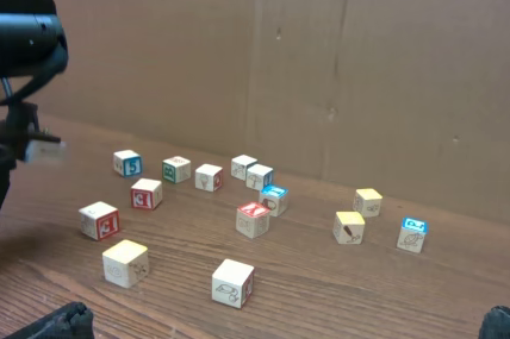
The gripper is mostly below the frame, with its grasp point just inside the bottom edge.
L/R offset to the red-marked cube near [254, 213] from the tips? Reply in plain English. Roughly 5.3 centimetres to the left for the red-marked cube near [254, 213].
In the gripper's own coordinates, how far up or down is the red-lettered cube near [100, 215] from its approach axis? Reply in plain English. The gripper's vertical error to the red-lettered cube near [100, 215], expressed in its own frame, is 13.9 centimetres down.
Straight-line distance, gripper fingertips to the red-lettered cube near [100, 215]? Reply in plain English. 39.6 centimetres.
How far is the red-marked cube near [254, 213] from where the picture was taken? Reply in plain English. That's 46.3 centimetres.
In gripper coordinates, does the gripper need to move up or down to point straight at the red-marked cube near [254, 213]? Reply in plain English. For pointing at the red-marked cube near [254, 213], the required vertical shift in the tool frame is down.
